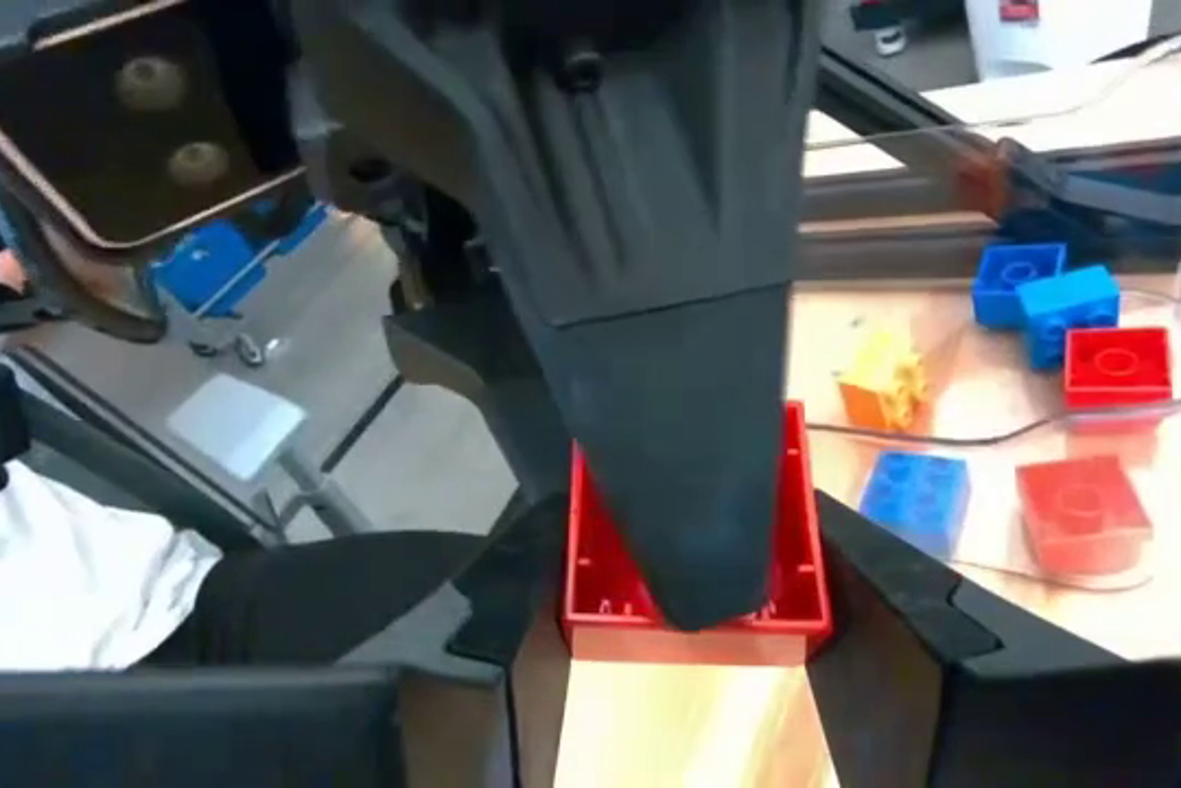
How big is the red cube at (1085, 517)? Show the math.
Actual size: about 3.8 cm
Endpoints: (1077, 460), (1094, 575)
Size in the image = sqrt((1094 - 1077)^2 + (575 - 460)^2) = 116 px
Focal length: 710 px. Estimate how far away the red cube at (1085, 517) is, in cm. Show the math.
Depth = focal length * actual size / size in the image = 710 * 3.8 / 116 = 23.3 cm
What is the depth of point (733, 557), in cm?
7.9
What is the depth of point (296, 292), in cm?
310.5
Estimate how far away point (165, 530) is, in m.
0.796
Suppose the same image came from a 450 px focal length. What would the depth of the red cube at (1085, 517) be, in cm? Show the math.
Depth = focal length * actual size / size in the image = 450 * 3.8 / 116 = 14.7 cm
